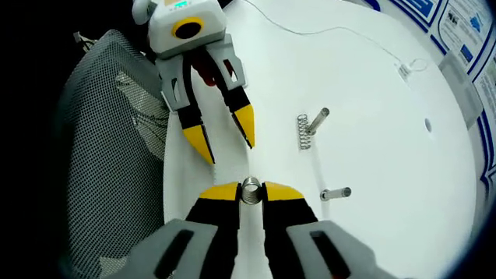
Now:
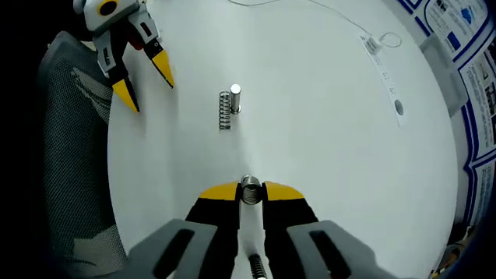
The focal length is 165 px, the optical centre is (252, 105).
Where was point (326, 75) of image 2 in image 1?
[375, 100]
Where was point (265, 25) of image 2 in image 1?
[322, 54]
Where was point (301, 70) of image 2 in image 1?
[357, 96]
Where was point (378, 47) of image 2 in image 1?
[409, 73]
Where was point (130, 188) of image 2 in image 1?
hidden
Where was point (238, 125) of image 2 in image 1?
[316, 144]
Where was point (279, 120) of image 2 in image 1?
[347, 139]
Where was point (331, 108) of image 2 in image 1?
[382, 128]
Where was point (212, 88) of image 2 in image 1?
[289, 110]
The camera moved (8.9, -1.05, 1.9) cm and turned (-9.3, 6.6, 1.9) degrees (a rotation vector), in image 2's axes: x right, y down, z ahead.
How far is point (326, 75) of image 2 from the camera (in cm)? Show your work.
Same point in image 1: (375, 100)
Lens distortion: too large to triangulate
Estimated depth ≈ 27.9 cm
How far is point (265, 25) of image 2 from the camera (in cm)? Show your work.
Same point in image 1: (322, 54)
Lens distortion: too large to triangulate
Estimated depth ≈ 31.6 cm
